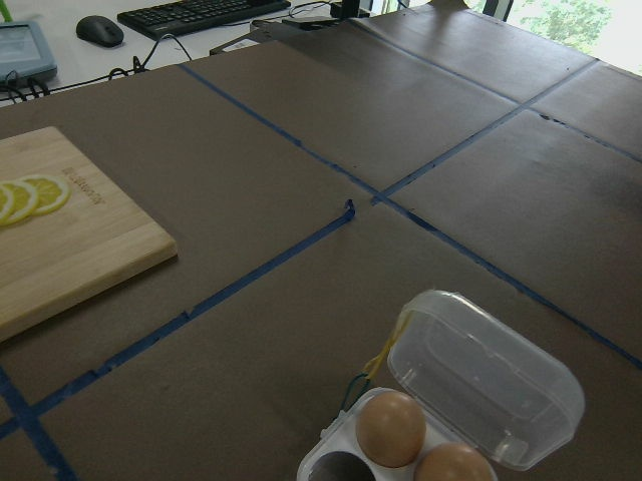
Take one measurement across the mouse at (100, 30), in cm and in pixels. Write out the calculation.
Real size ≈ 9.7 cm
Edges: (78, 23), (124, 39)
Size in pixels = sqrt((124 - 78)^2 + (39 - 23)^2) = 49 px
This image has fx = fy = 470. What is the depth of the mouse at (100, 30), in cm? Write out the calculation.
Depth = focal length * real size / size in pixels = 470 * 9.7 / 49 = 93.0 cm
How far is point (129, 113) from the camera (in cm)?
59.4
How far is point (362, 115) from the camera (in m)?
0.676
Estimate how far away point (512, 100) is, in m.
0.790
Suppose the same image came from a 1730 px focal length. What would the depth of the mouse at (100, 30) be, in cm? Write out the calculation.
Depth = focal length * real size / size in pixels = 1730 * 9.7 / 49 = 342.5 cm
